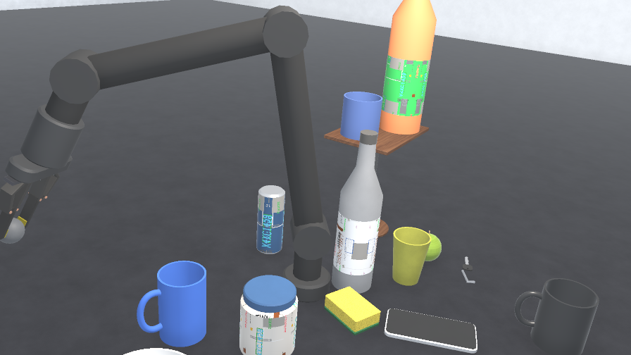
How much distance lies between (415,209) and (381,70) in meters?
1.621

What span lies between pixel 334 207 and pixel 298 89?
1.802 ft

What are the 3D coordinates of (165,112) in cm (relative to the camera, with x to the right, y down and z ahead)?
(-52.6, -22.8, 195.1)

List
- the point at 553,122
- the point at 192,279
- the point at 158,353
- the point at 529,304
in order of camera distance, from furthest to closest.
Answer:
the point at 553,122 → the point at 529,304 → the point at 192,279 → the point at 158,353

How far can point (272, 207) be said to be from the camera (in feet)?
3.574

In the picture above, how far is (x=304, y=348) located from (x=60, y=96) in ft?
1.733

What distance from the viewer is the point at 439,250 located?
113.5 cm

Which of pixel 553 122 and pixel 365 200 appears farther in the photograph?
pixel 553 122

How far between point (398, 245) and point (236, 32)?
0.488 meters

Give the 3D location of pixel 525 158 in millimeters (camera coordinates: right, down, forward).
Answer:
(675, -60, 1792)

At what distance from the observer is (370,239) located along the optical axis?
99.2cm

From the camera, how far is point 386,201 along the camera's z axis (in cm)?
141.1

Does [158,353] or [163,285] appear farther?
[163,285]

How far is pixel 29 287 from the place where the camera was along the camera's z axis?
97.5 centimetres

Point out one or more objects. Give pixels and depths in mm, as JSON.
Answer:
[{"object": "mug", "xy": [178, 303], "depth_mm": 833}, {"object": "phone", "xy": [431, 330], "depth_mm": 935}, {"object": "sponge", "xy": [352, 310], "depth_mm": 932}, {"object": "bottle", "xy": [358, 220], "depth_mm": 971}]

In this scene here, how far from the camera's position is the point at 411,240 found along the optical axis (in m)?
1.092

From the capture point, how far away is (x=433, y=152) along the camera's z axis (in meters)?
1.780

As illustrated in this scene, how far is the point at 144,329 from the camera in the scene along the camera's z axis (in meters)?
0.842
